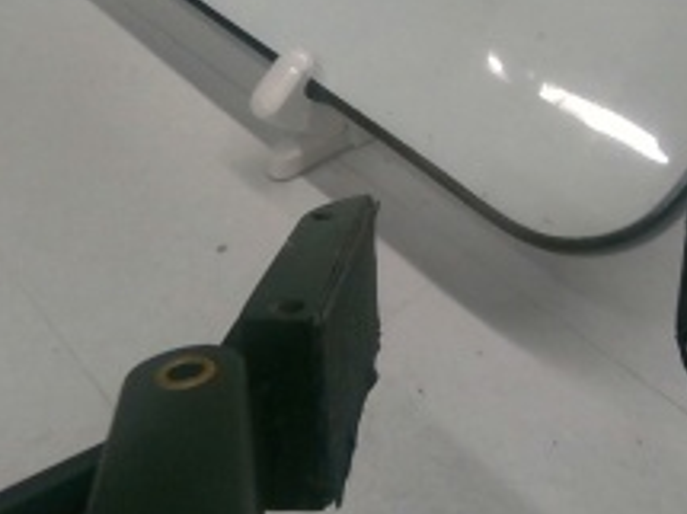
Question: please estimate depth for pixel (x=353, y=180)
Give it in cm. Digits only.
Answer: 21.8

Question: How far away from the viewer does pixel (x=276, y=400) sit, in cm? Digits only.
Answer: 7.6

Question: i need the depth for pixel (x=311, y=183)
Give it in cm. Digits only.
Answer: 21.8

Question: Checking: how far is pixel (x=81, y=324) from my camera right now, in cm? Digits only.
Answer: 19.3

